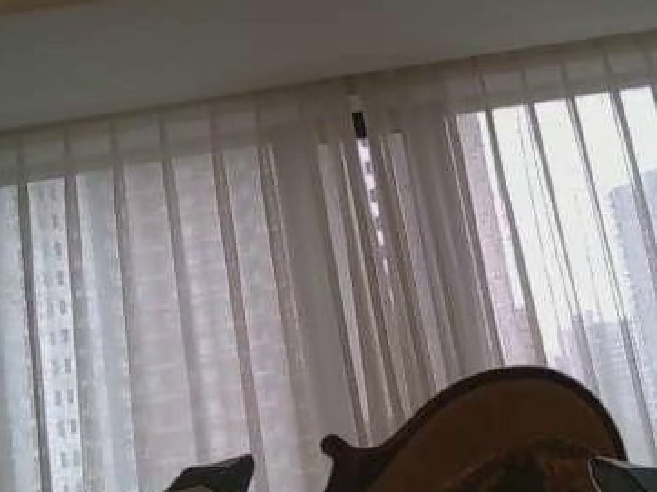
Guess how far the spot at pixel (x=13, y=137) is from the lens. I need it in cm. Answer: about 289.5 cm
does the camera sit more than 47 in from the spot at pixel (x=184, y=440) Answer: yep
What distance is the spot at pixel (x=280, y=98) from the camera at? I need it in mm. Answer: about 2888 mm
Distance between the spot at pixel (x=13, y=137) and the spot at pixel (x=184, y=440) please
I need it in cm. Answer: about 136.3 cm
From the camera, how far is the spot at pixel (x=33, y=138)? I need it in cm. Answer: about 289.5 cm
